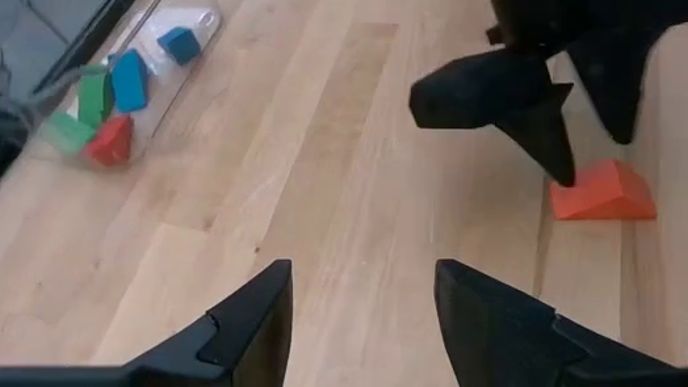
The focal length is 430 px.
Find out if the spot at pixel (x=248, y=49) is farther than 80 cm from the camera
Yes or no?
No.

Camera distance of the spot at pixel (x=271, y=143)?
It's about 37.2 cm away.

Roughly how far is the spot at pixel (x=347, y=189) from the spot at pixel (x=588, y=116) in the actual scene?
Roughly 19.2 cm.

